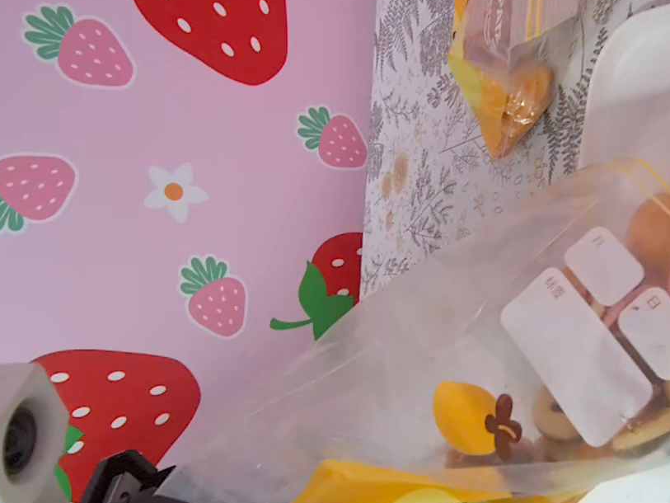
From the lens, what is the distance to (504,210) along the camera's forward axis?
0.396 metres

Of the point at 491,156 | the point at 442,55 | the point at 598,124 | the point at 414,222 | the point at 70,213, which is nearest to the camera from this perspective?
the point at 598,124

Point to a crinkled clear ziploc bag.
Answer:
(444, 346)

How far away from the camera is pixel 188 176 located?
725 mm

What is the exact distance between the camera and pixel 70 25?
0.692 m

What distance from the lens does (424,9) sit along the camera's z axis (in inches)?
21.99

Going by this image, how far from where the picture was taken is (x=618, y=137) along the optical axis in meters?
0.279

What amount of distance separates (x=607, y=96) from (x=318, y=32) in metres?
0.524

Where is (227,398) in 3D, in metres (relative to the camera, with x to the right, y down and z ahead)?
(-0.122, 0.171, 0.748)

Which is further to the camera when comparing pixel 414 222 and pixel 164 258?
pixel 164 258

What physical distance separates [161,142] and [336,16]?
0.259 meters

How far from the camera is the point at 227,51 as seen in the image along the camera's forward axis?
2.392 ft

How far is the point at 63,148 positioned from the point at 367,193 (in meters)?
0.314

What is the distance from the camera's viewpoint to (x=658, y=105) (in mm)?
253

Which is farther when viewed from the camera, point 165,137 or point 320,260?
point 320,260

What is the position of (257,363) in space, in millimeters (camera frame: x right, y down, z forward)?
(-87, 133, 756)

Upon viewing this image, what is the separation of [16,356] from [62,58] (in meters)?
0.293

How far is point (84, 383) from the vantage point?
0.710 meters
